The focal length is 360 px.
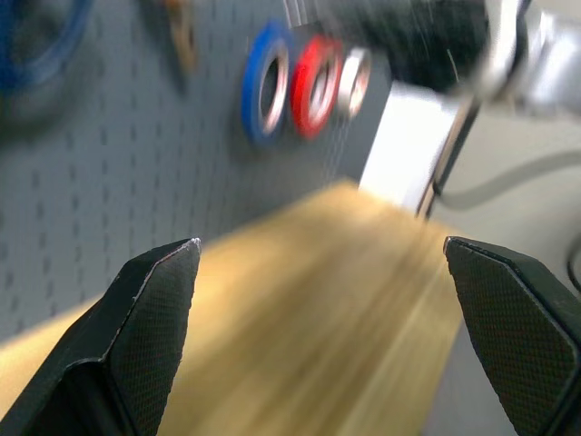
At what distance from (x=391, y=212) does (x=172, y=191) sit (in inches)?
15.76

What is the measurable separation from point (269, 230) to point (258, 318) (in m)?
0.148

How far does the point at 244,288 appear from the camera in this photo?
381mm

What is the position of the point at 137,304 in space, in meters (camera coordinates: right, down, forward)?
(-0.028, 0.016, 0.066)

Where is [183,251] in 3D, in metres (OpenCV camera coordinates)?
(-0.027, 0.008, 0.093)

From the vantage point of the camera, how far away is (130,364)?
63mm

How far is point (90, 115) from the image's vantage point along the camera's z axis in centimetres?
25.8

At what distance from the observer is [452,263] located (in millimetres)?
103

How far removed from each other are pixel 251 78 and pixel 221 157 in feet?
0.314

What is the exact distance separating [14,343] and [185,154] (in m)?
0.210

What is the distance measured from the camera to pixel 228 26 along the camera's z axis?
0.315 m

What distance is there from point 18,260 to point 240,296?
191 mm

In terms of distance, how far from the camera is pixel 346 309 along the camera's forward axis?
39.6cm

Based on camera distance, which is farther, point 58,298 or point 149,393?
point 58,298

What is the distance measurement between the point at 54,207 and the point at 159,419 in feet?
0.849

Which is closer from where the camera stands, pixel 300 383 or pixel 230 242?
pixel 300 383

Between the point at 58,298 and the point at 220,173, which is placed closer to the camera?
the point at 58,298

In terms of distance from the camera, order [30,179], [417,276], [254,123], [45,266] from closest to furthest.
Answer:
[30,179] < [45,266] < [254,123] < [417,276]

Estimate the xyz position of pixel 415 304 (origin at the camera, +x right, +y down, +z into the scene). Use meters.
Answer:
(0.151, 0.102, 0.429)

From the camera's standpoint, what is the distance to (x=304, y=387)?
30.1 cm

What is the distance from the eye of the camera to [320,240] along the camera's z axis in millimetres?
494

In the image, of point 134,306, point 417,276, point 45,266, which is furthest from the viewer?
point 417,276

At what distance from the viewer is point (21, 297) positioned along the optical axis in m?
0.293
